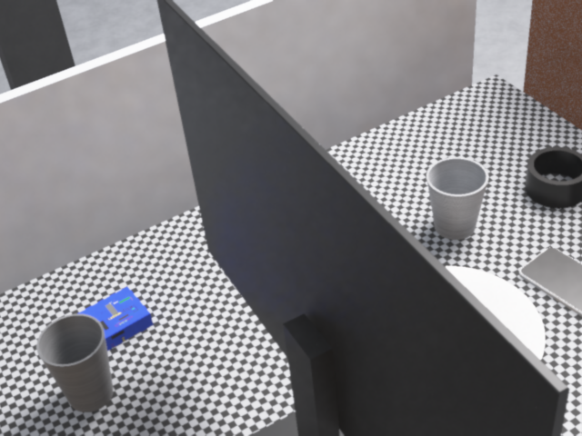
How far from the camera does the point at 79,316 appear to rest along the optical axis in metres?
1.18

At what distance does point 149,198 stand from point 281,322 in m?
0.58

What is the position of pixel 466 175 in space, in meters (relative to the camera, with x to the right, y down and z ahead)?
(0.266, -0.064, 1.386)

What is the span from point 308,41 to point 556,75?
48.5cm

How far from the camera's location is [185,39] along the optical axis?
929 millimetres

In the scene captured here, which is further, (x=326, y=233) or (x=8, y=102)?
(x=8, y=102)

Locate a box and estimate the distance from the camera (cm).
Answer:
[120,317], 129.2 cm

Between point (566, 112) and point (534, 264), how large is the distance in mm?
489

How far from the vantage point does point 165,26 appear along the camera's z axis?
3.202 ft

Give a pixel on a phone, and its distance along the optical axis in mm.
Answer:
(581, 290), 1282 mm

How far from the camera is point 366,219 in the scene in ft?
2.28

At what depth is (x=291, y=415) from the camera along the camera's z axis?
1164 mm

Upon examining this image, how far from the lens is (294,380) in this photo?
0.97 meters

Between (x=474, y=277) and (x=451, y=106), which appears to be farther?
(x=451, y=106)

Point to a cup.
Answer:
[73, 346]

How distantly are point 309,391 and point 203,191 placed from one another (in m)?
0.30

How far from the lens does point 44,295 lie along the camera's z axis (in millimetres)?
1375

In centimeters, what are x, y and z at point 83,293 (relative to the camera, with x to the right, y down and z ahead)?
(-31.4, 11.5, 137.1)

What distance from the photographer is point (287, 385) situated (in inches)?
47.72

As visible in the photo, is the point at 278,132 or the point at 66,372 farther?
the point at 66,372
